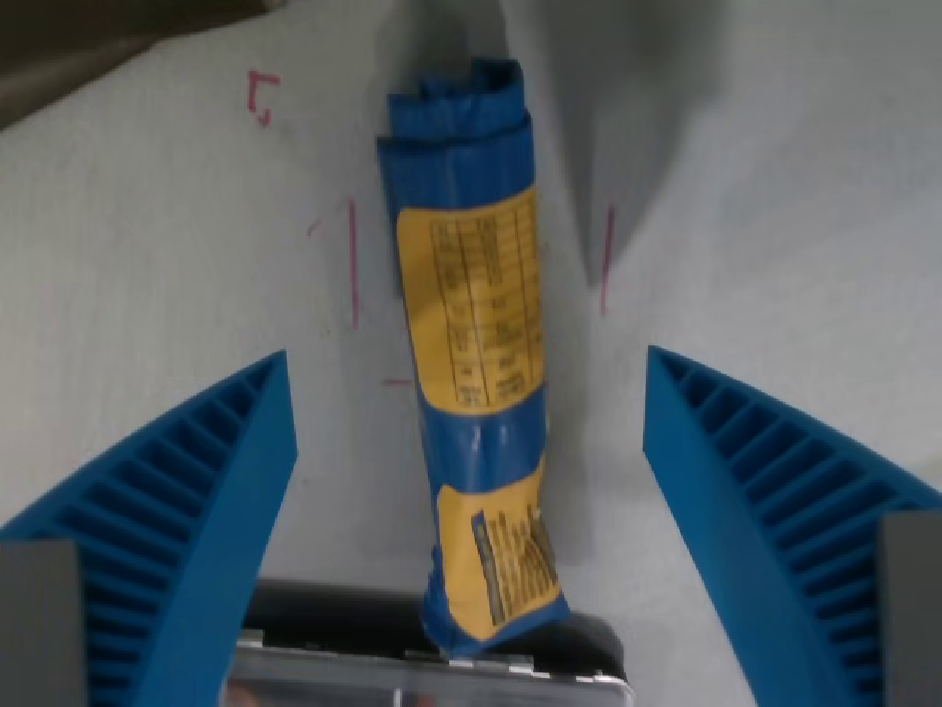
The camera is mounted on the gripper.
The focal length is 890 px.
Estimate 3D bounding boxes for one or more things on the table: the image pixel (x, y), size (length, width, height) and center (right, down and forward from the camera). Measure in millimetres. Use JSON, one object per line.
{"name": "blue and yellow wrapper", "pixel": [457, 162], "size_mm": [149, 36, 37], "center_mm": [0, 7, 221]}

